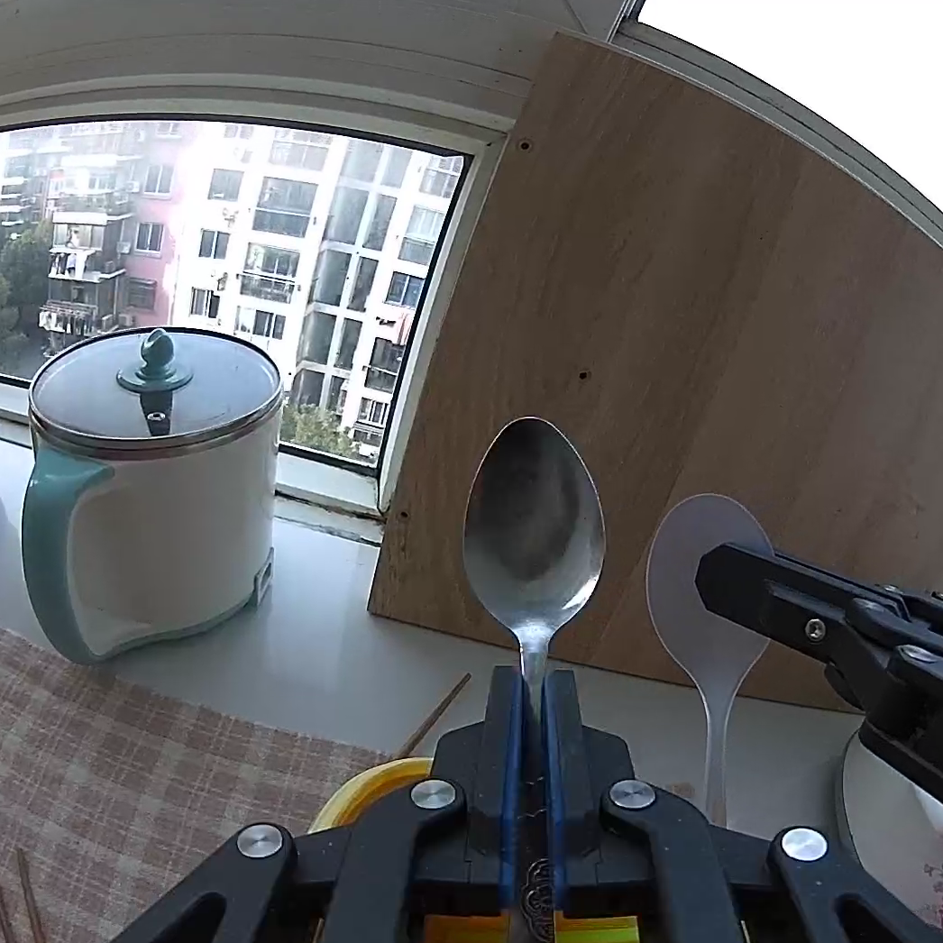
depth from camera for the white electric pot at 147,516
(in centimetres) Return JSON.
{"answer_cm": 23.8}
